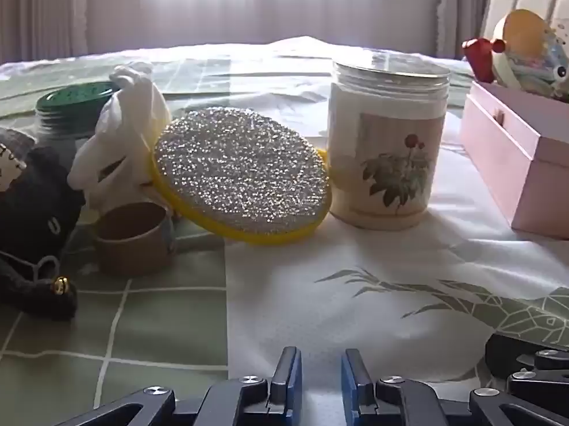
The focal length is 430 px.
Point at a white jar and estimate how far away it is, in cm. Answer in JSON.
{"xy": [387, 139], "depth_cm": 23.8}
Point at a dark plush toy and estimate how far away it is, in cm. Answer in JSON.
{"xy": [2, 219], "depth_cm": 15.5}
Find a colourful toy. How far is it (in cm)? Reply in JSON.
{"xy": [537, 47], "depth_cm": 75.3}
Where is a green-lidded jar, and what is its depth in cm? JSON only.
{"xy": [71, 110], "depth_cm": 21.6}
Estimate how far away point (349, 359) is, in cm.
14.5
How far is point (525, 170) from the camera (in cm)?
25.6
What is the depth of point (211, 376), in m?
0.153
